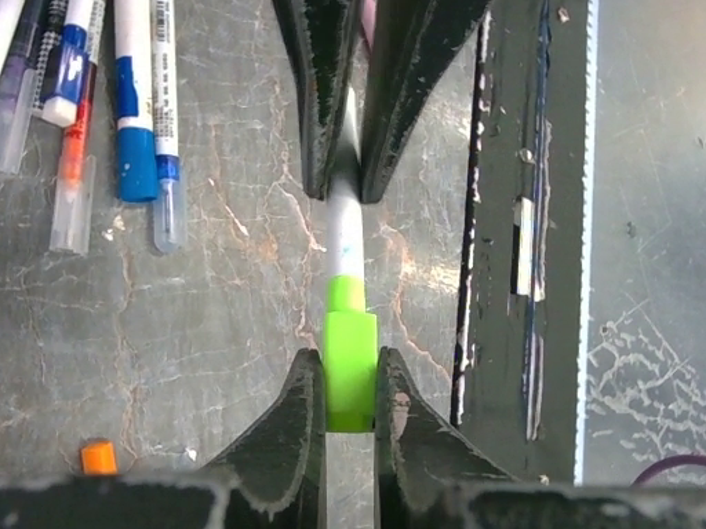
Question: Depth reading at the spot at (495, 42)?
Answer: Somewhere near 0.425 metres.

Question: What's the camera's distance to the spot at (35, 143)?
Answer: I'd estimate 0.252 metres.

Question: what's the gap in depth from the spot at (76, 91) to the spot at (677, 239)
Answer: 0.289 metres farther.

Question: Find the depth of the spot at (424, 433).
Answer: Around 0.091 metres.

Question: How far away from the viewer does the spot at (138, 88) sit?
Answer: 0.264 metres.

